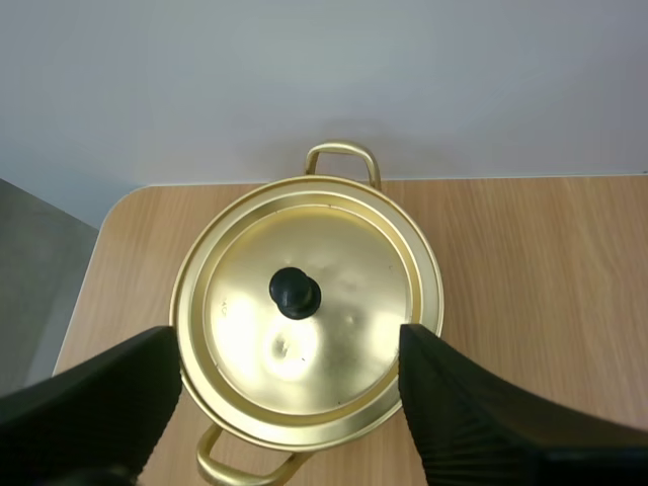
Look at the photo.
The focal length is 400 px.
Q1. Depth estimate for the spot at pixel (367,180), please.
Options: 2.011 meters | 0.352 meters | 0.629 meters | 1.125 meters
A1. 0.352 meters

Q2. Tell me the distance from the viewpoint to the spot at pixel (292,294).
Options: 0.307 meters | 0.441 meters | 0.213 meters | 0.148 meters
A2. 0.213 meters

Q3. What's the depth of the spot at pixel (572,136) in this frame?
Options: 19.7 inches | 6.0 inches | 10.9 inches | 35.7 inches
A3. 10.9 inches

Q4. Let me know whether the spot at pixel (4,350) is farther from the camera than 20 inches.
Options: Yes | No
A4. Yes

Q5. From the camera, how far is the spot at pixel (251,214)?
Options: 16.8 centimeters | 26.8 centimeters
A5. 26.8 centimeters

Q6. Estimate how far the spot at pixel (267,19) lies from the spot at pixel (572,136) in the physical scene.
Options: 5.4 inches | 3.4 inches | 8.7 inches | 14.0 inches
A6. 8.7 inches

